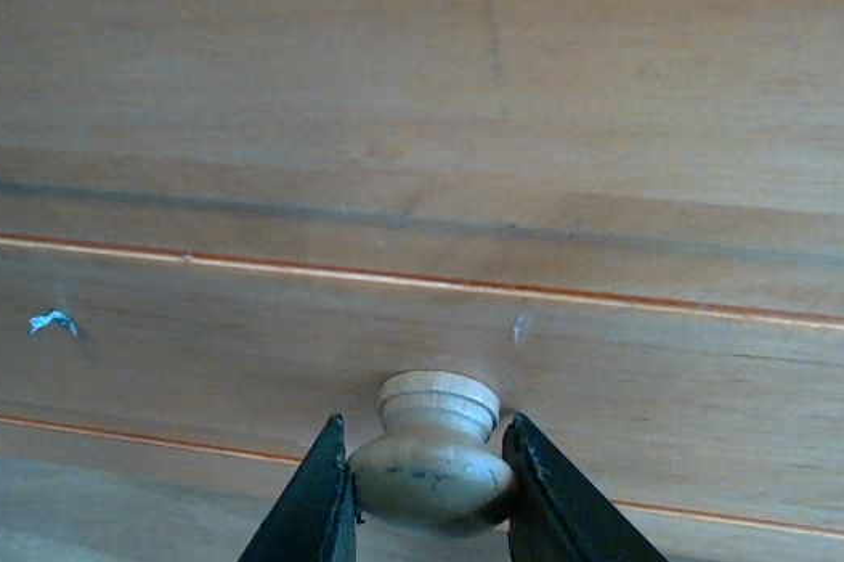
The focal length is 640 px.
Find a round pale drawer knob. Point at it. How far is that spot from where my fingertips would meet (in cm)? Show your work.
Where the fingertips would meet: at (412, 430), depth ≈ 10.0 cm
Round pale drawer knob: at (434, 456), depth ≈ 8.2 cm
Forward = object depth − fingertip depth = 8.2 − 10.0 = -1.8 cm
Right of the fingertips ≈ 0.1 cm
Down from the fingertips ≈ -0.1 cm
Straight-line distance = √(forward² + right² + down²) = √((-1.8)² + 0.1² + (-0.1)²) = 1.8 cm
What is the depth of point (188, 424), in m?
0.14
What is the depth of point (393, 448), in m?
0.08
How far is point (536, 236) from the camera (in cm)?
6.8
